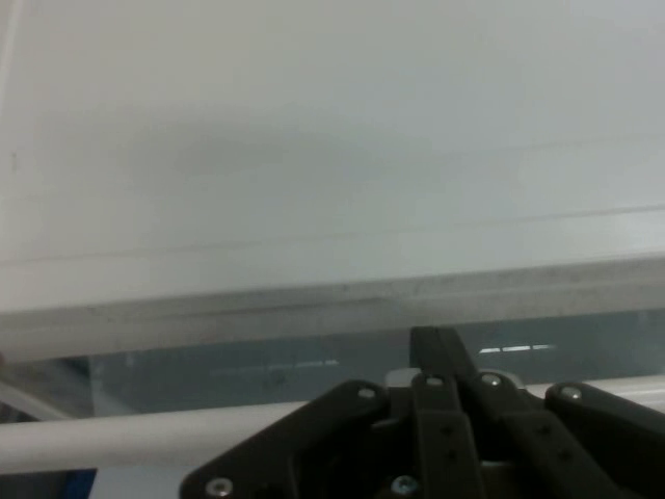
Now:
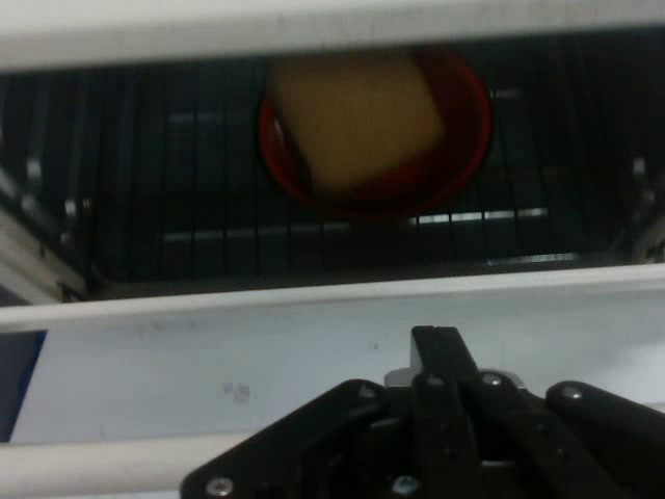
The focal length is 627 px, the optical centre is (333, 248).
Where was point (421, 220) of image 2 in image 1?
hidden
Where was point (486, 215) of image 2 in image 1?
[505, 349]
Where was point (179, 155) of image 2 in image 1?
hidden
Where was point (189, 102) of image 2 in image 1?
hidden
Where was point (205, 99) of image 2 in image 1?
hidden
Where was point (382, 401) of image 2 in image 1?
on the gripper
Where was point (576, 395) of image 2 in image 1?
on the gripper
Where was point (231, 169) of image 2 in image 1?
hidden
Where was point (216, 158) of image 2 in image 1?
hidden
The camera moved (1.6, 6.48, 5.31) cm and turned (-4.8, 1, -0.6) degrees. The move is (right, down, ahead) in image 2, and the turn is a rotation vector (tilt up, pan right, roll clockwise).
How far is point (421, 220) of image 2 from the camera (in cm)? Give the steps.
Same point in image 1: hidden, so can't triangulate
Depth: about 47.2 cm
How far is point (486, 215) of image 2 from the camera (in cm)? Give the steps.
Same point in image 1: (505, 349)
Lens distortion: small
Corrected for the turn = (505, 349) rotated by (4.8, -1, 0.6) degrees = (491, 297)
Shift in y = 297 - 215 = 82 px
Pixels from centre = 297 - 248 = 49 px
Depth = (focal length * move down - pixels from centre * move ahead) / shift = (627 * 6.48 - 49 * 5.31) / 82 = (4062.96 - 260.19) / 82 = 3802.77 / 82 = 46.4 cm
